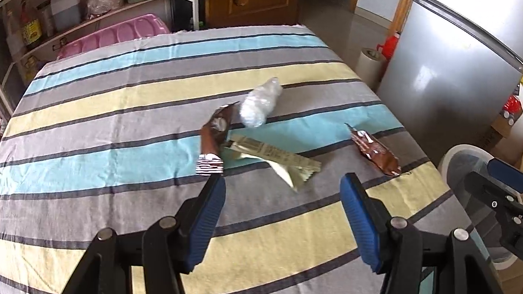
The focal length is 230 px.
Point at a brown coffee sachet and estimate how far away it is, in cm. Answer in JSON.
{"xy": [213, 133], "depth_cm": 19.5}
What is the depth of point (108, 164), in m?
0.170
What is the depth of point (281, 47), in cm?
36.5
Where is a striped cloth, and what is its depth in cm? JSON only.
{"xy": [99, 147], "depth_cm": 18.1}
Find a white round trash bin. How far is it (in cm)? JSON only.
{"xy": [465, 158], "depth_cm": 32.3}
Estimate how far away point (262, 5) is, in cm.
134.0
